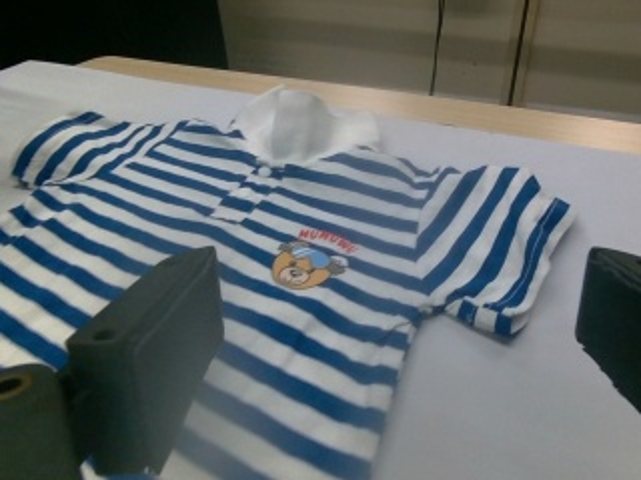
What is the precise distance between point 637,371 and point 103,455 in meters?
0.090

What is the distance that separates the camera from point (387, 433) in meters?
0.158

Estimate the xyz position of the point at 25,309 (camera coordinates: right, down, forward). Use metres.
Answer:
(-0.146, 0.035, 0.230)

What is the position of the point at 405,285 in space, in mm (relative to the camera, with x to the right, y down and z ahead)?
(42, 22, 209)

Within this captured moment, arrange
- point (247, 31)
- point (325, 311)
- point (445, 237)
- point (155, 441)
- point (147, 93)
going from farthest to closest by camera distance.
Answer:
point (247, 31) → point (147, 93) → point (445, 237) → point (325, 311) → point (155, 441)

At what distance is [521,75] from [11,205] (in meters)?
1.348

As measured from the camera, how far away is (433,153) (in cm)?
31.0

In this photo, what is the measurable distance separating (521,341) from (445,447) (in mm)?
59

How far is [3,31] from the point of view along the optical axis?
0.940m

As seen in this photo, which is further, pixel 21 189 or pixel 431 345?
pixel 21 189

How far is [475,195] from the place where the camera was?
24.8 cm

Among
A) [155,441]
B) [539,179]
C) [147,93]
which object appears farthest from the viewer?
[147,93]

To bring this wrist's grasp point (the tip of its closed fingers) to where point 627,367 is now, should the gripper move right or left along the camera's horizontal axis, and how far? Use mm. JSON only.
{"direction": "right", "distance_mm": 38}

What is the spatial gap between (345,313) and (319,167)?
12.0 cm

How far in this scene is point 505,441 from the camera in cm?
14.9

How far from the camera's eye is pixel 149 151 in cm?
35.0

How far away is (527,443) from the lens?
0.484ft

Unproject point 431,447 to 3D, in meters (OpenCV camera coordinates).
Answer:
(0.040, 0.074, 0.152)

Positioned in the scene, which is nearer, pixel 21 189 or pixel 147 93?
pixel 21 189

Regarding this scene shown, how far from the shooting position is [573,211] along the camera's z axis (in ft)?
0.762

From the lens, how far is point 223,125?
384 millimetres

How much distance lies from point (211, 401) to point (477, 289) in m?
0.128

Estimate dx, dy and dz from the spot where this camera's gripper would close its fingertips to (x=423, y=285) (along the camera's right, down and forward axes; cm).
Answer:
(3.1, 1.5, 9.6)

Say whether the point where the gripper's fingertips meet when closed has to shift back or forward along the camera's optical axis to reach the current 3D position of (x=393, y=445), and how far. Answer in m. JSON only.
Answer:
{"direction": "forward", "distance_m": 0.043}

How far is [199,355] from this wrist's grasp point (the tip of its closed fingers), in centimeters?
5.1

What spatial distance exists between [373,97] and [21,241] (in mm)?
333

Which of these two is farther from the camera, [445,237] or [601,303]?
[445,237]
